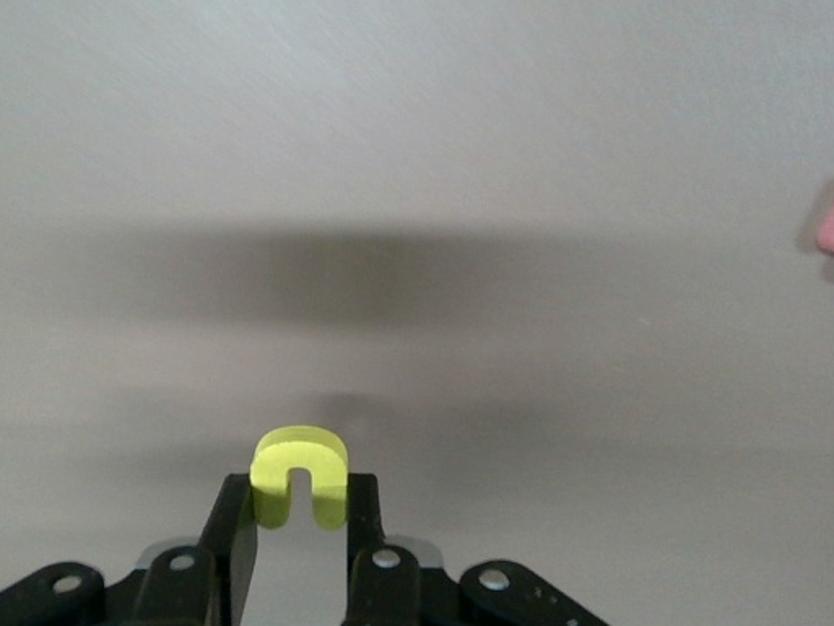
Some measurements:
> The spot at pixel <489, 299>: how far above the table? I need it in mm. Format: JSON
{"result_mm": 0}
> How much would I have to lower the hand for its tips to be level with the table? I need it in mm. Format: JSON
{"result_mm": 43}
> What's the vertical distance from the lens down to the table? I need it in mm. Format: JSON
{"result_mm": 191}
